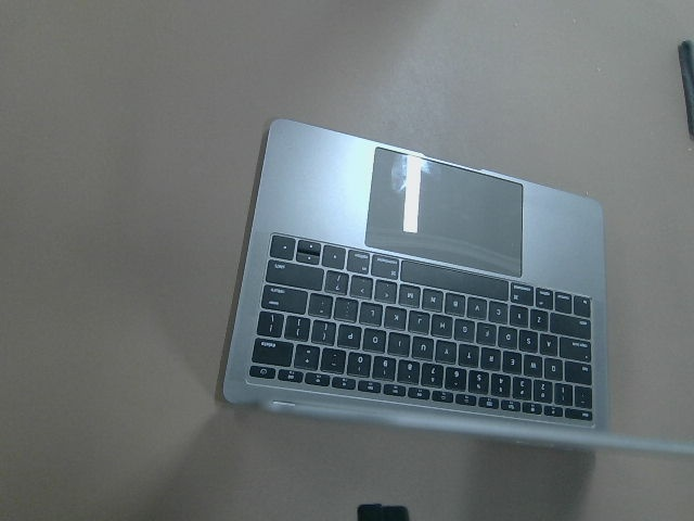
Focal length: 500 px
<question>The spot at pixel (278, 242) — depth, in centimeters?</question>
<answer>36.2 centimeters.</answer>
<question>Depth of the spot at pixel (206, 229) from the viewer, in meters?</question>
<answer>0.358 meters.</answer>
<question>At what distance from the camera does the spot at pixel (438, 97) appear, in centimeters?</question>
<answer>44.4 centimeters.</answer>
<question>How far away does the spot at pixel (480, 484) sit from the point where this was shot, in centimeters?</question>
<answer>37.1 centimeters.</answer>
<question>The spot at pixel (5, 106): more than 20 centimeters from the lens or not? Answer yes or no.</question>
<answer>Yes.</answer>
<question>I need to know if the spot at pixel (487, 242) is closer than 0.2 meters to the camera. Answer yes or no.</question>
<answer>No.</answer>
